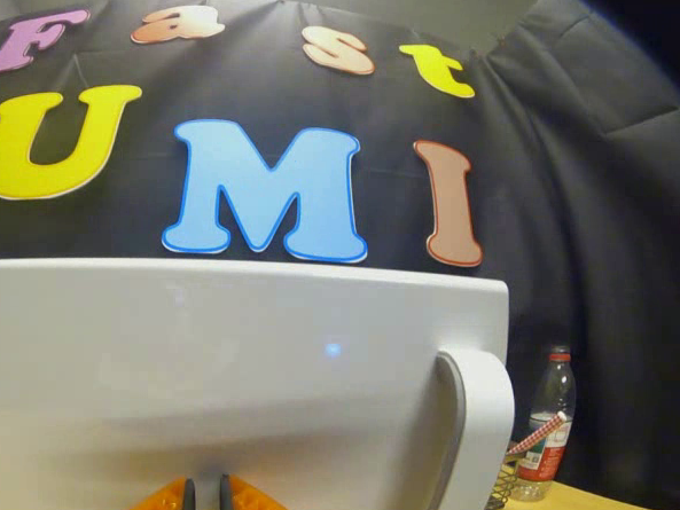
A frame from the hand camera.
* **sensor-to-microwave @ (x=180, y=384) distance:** 134 millimeters.
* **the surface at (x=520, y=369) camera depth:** 661 millimeters.
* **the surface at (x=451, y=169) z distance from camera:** 789 millimeters.
